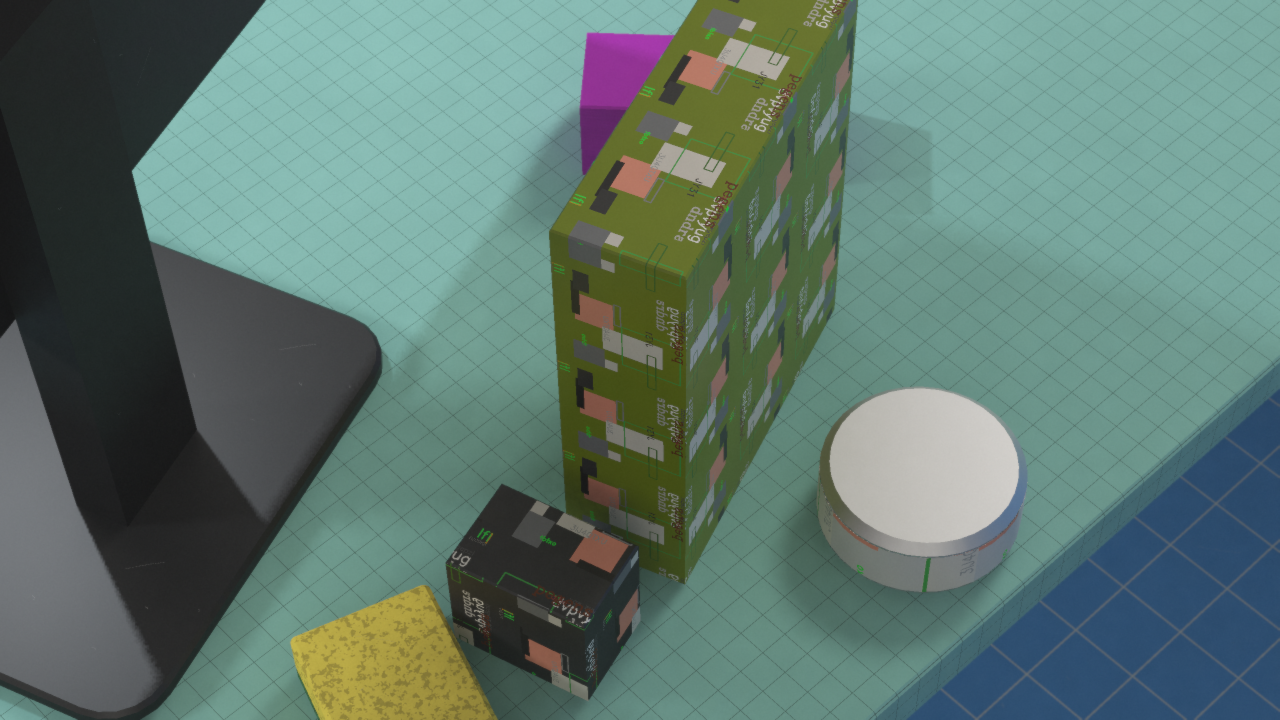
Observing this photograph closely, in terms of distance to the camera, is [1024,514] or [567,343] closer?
[567,343]

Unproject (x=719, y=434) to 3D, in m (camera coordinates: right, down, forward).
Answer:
(0.032, 0.030, 1.027)

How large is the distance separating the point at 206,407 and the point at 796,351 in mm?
254

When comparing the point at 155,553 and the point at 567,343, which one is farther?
the point at 155,553

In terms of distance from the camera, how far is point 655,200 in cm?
92.5

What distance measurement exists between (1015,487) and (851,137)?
233mm

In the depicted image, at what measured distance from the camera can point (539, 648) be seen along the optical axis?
101.5cm

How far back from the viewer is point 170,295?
1144mm

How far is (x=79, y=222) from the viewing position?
37.20 inches

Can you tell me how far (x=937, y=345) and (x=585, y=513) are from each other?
0.613 ft

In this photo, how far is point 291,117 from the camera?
1.222m

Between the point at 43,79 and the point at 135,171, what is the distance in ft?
1.038

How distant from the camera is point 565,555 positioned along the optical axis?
100.3 cm

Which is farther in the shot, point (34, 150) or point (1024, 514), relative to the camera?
point (1024, 514)

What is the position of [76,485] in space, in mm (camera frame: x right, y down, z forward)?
(-232, 52, 1062)

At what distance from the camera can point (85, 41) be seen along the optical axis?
90.5cm

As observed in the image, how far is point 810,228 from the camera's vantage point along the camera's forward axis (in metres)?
1.051
